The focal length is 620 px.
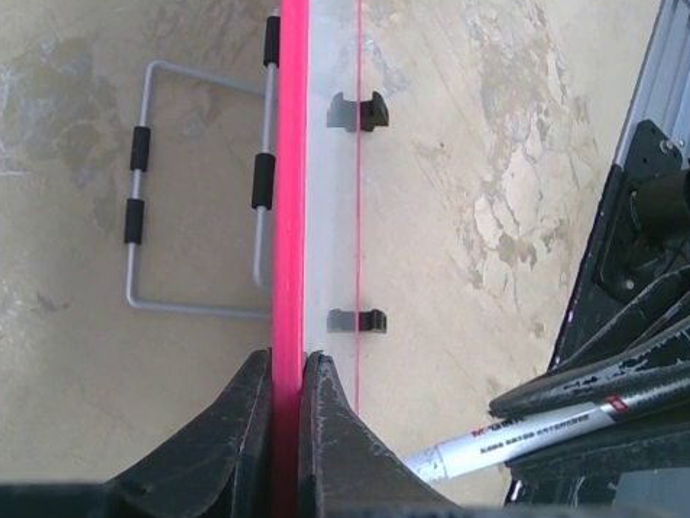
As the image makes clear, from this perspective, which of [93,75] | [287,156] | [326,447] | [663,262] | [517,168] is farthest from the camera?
[663,262]

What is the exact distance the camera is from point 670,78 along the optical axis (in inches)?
27.59

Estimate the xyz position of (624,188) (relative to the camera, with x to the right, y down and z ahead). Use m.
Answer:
(0.274, -0.069, 0.618)

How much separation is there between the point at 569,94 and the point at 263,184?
351 millimetres

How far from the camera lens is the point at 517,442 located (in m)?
0.17

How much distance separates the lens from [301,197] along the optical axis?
4.93 inches

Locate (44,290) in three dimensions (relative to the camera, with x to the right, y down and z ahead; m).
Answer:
(-0.165, 0.017, 0.335)

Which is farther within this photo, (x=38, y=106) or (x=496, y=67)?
(x=496, y=67)

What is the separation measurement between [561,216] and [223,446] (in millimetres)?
538

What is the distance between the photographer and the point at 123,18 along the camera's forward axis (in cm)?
38.0

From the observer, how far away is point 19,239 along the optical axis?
0.33 metres

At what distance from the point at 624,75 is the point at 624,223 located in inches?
6.63

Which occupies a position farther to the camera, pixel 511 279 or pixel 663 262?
pixel 663 262

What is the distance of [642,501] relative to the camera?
0.57 metres

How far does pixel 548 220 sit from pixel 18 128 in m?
0.43

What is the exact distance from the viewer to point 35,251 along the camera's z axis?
1.101 feet

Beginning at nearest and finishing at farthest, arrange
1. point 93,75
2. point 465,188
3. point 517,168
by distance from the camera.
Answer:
point 93,75
point 465,188
point 517,168

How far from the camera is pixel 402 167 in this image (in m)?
0.48

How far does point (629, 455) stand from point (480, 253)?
36.8 cm

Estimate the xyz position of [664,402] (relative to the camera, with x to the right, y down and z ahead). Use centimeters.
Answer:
(8.1, 3.6, 15.9)

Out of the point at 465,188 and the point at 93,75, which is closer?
the point at 93,75

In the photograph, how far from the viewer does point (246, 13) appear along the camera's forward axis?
1.403ft

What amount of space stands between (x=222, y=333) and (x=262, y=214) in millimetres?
83
